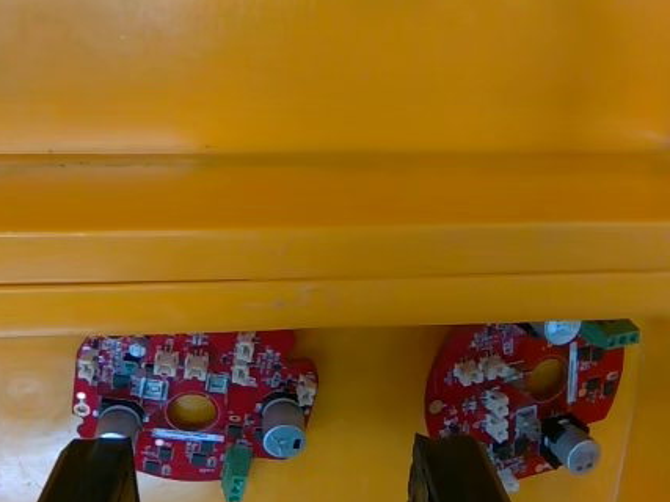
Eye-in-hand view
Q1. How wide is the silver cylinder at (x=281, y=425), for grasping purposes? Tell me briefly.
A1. 1.5cm, roughly.

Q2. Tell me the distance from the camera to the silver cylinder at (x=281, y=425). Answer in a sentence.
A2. The silver cylinder at (x=281, y=425) sits about 22.5cm away.

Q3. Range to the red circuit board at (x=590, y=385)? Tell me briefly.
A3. Approximately 25.5cm.

